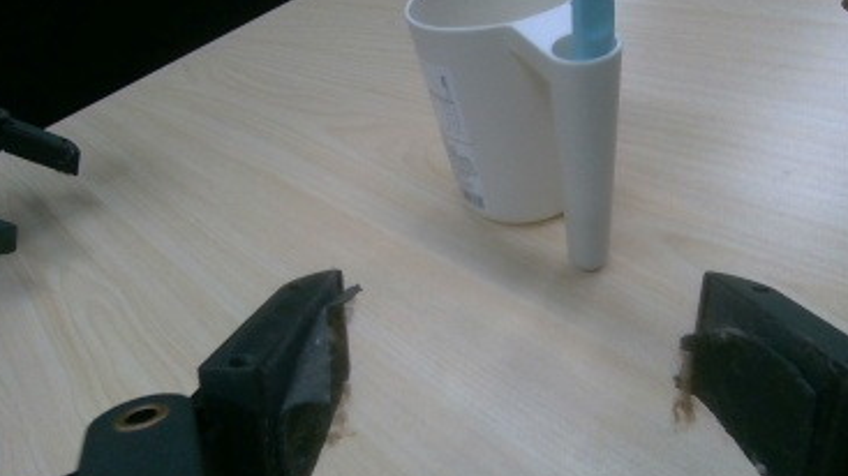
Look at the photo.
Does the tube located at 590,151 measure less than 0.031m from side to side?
Yep.
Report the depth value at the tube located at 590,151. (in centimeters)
Close to 16.7cm.
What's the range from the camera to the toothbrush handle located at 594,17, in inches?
Looks like 5.4in.
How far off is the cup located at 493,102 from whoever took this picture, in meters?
It's 0.193m away.
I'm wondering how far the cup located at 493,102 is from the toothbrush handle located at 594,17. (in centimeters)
roughly 6.1cm
